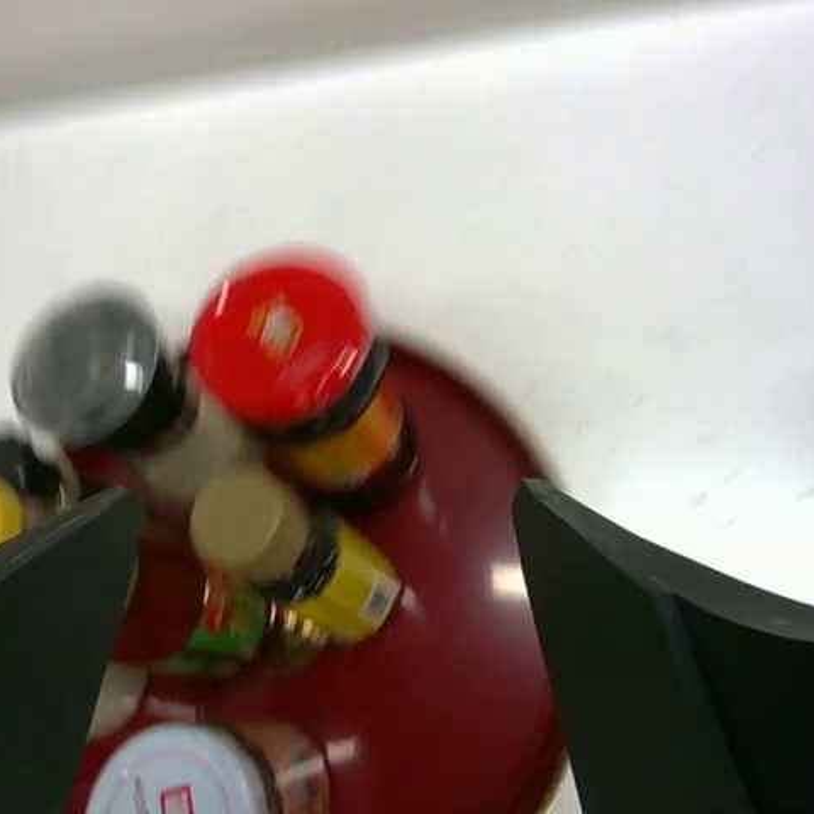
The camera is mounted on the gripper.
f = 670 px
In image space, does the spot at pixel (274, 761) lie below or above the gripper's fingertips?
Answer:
The spot at pixel (274, 761) appears below the gripper's fingertips in the frame.
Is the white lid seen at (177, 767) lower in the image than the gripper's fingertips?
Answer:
Yes.
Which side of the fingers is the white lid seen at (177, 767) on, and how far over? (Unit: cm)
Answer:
About 5.2 cm left.
